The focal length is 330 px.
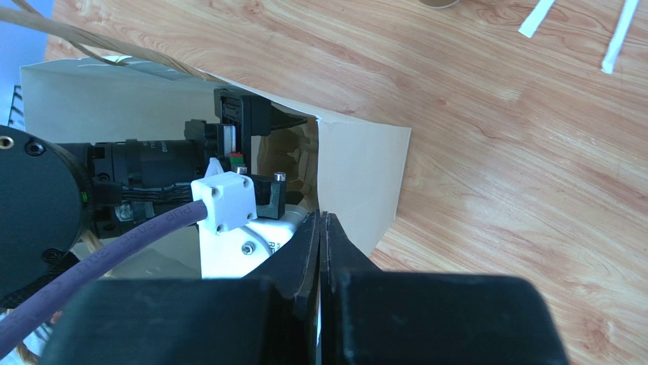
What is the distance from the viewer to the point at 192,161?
0.195 meters

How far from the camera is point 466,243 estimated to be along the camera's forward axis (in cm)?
37.5

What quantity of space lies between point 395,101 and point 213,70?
0.271 metres

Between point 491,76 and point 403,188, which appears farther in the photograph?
point 403,188

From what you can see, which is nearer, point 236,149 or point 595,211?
point 236,149

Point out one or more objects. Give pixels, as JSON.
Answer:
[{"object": "bag", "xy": [358, 167]}]

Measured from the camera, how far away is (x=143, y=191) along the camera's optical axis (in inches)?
7.10

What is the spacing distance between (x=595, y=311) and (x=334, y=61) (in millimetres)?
397

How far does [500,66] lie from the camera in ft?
1.121

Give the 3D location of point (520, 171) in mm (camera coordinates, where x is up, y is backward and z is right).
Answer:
(10, -346, 214)

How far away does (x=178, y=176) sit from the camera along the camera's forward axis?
0.628ft

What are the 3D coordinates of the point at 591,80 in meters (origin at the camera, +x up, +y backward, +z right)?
(0.098, -0.315, 0.264)

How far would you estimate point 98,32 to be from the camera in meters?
0.557

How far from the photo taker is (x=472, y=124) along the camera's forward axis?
1.177 ft

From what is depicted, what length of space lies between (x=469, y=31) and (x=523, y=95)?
0.290 feet

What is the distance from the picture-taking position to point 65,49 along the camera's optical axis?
596 mm

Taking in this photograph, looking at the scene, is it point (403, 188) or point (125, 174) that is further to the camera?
point (403, 188)
